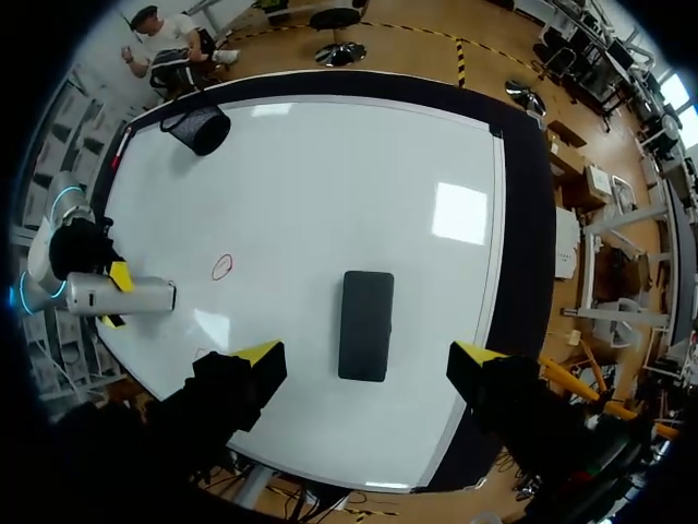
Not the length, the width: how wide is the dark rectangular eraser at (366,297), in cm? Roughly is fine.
about 5cm
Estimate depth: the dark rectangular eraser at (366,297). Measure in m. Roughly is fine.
about 0.22m
